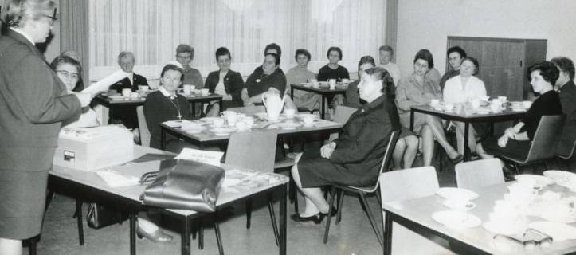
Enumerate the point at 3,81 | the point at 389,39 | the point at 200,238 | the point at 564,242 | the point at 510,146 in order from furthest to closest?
the point at 389,39, the point at 510,146, the point at 200,238, the point at 3,81, the point at 564,242

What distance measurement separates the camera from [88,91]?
2.46m

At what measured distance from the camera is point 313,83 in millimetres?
7156

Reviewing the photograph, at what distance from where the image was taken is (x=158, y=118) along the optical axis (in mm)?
4195

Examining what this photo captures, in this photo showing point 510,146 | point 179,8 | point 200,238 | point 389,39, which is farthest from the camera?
point 389,39

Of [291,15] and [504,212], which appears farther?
[291,15]

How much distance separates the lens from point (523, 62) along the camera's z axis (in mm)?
6758

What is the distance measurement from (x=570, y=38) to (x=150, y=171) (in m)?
6.02

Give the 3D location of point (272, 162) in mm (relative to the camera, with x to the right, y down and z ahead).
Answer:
(-106, 231, 3645)

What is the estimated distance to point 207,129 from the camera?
3984 millimetres

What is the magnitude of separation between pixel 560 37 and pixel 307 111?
3.31 metres

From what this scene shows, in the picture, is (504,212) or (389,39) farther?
(389,39)

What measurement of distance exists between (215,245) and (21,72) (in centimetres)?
181

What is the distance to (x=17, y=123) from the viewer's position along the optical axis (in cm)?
226

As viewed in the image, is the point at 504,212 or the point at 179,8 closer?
the point at 504,212

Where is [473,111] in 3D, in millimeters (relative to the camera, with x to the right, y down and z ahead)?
(1676, -140, 4938)

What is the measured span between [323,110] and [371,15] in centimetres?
322

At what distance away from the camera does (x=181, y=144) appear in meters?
4.15

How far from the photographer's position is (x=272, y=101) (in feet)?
14.2

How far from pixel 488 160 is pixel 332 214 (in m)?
1.56

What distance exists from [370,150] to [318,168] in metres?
0.37

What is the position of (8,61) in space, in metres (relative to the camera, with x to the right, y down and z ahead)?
(-1.13, -0.27, 2.22)

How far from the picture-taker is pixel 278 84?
5.76 m
